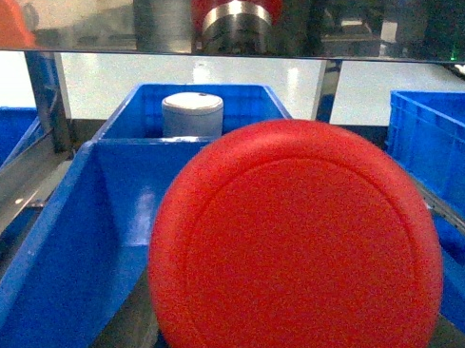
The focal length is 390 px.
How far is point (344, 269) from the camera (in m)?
0.06
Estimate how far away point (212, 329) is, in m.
0.06
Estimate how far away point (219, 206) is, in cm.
6.2
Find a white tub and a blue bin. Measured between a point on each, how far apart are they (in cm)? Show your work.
White tub: pixel (192, 116), depth: about 83.4 cm
Blue bin: pixel (110, 209), depth: about 55.6 cm
Gap in the image plane: about 17.7 cm
Depth gap = 83.4 - 55.6 = 27.8 cm
Straight-line distance = sqrt(gap in the image plane^2 + depth gap^2) = sqrt(17.7^2 + 27.8^2) = 33.0 cm
